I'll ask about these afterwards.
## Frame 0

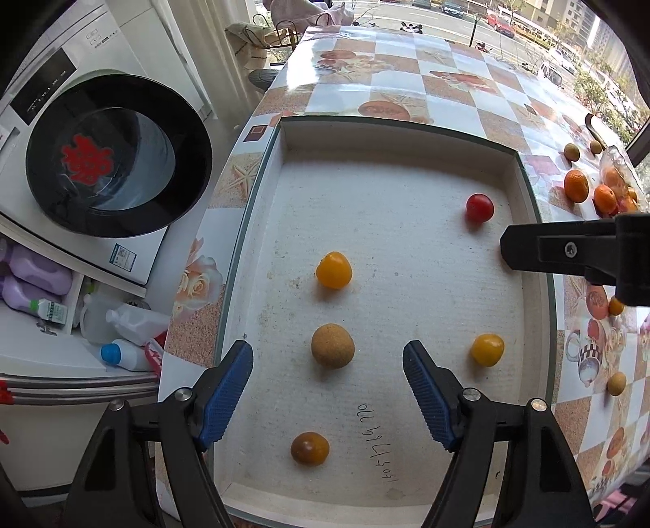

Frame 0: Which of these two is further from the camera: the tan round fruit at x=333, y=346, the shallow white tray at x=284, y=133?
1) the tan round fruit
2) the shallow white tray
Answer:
2) the shallow white tray
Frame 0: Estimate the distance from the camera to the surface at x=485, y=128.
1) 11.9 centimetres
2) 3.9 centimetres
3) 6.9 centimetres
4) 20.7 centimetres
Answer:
4) 20.7 centimetres
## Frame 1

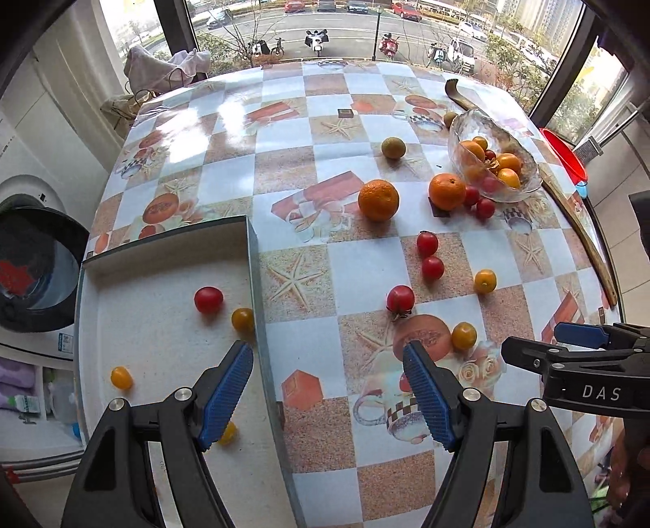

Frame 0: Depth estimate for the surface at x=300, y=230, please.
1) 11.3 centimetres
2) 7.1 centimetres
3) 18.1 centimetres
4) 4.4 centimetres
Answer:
3) 18.1 centimetres
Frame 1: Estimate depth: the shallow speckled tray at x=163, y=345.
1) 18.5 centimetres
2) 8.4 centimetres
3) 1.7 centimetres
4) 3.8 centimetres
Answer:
1) 18.5 centimetres
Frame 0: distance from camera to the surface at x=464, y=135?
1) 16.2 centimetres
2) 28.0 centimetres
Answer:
1) 16.2 centimetres
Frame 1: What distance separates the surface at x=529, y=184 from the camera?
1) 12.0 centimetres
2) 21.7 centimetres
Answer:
2) 21.7 centimetres
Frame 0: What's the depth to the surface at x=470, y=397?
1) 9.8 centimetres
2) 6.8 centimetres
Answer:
2) 6.8 centimetres
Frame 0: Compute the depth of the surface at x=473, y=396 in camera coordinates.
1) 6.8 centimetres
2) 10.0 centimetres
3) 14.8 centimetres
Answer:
1) 6.8 centimetres
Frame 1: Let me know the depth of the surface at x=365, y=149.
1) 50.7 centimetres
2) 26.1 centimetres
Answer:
2) 26.1 centimetres
